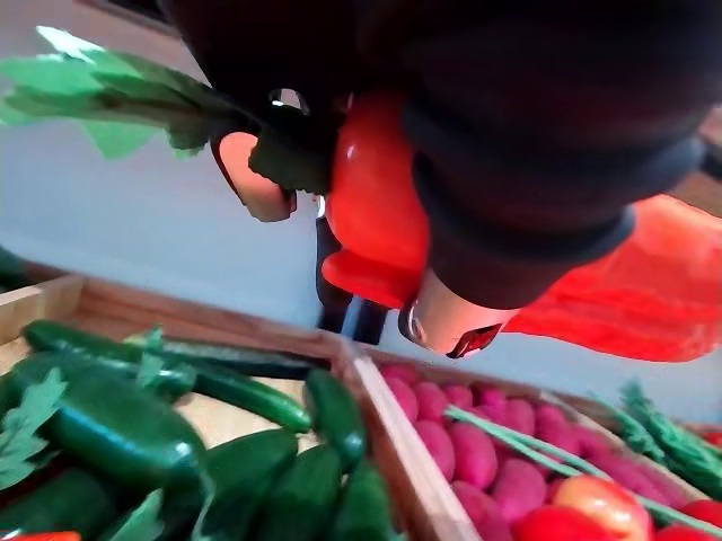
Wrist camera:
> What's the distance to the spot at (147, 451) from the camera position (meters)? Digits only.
0.154
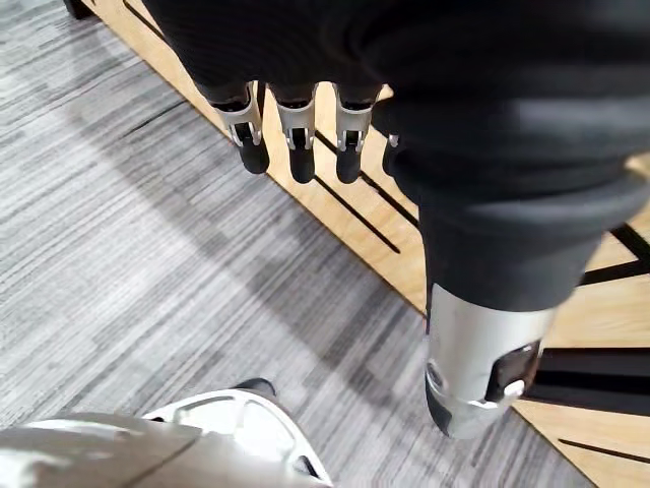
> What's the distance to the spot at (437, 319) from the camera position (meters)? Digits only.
0.092
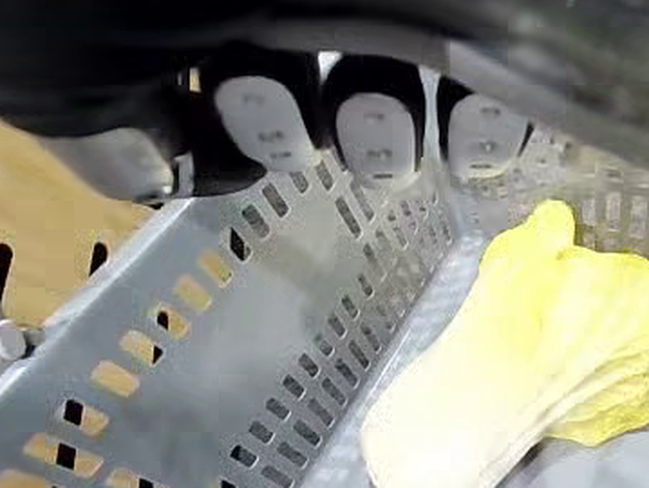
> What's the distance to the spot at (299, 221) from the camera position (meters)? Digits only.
0.269
